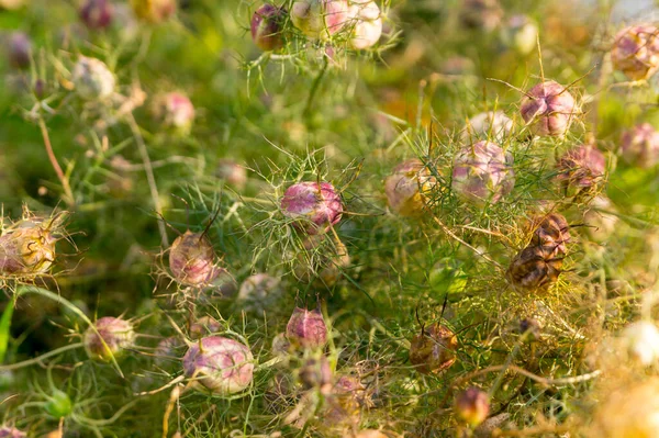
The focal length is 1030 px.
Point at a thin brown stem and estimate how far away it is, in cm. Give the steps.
Position in the image: (56, 165)
Opposite edges: (38, 118), (71, 205)
Span in the image = √((71 − 38)² + (205 − 118)²) = 93 px
Real span ≈ 3.9 cm
Depth = focal length × real span ÷ span in the image = 1030 × 3.9 ÷ 93 = 43.2 cm
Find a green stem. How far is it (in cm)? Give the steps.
Position in the image: (315, 87)
Opposite edges: (304, 115), (326, 57)
Span in the image = √((326 − 304)² + (115 − 57)²) = 62 px
Real span ≈ 2.5 cm
Depth = focal length × real span ÷ span in the image = 1030 × 2.5 ÷ 62 = 41.5 cm
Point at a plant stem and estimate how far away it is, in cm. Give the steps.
Position in the image: (149, 177)
Opposite edges: (132, 113), (167, 246)
Span in the image = √((167 − 132)² + (246 − 113)²) = 138 px
Real span ≈ 5.8 cm
Depth = focal length × real span ÷ span in the image = 1030 × 5.8 ÷ 138 = 43.3 cm
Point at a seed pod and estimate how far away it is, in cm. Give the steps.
Position in the image: (219, 366)
Opposite edges: (183, 358), (253, 371)
Span in the image = √((253 − 183)² + (371 − 358)²) = 71 px
Real span ≈ 2.4 cm
Depth = focal length × real span ÷ span in the image = 1030 × 2.4 ÷ 71 = 34.8 cm
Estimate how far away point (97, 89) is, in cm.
43.1
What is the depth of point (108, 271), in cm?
44.7
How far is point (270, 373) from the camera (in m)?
0.363
